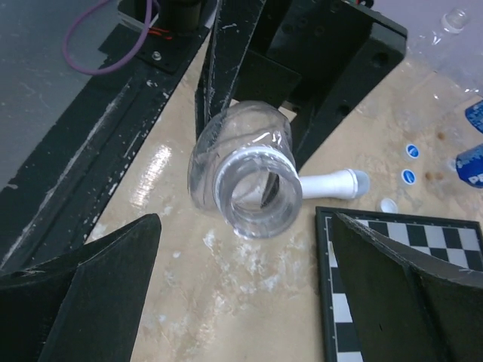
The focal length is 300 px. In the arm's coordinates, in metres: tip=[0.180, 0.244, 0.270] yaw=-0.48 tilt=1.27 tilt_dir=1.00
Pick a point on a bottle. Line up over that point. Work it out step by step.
Bottle: pixel (240, 154)
Going straight down, the gripper lands at: (244, 221)
Offset right in the image ≈ -0.015 m
Offset up in the image ≈ 0.010 m
Image right, in the arm's axes = (cos(yaw), sin(yaw)) = (cos(-0.48), sin(-0.48)) = (0.887, -0.462)
Image up, in the arm's axes = (-sin(yaw), cos(yaw)) = (0.462, 0.887)
Move = offset right · image right + offset up · image up = -0.015 · (0.887, -0.462) + 0.010 · (0.462, 0.887) = (-0.009, 0.016) m
Goal = tip + move = (0.180, 0.244) + (-0.009, 0.016) = (0.171, 0.260) m
Length of the move = √((-0.009)² + 0.016²) = 0.018 m
Lined up already (within 0.02 m)? 0.018 < 0.02, so yes
